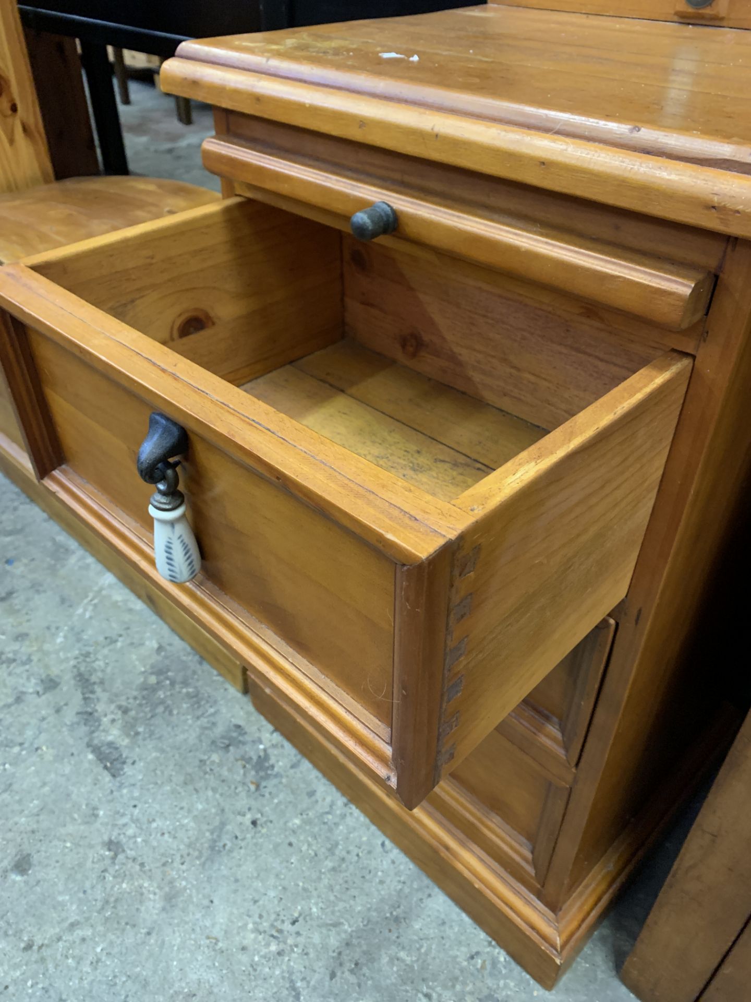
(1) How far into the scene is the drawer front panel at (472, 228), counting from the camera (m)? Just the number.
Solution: 0.708
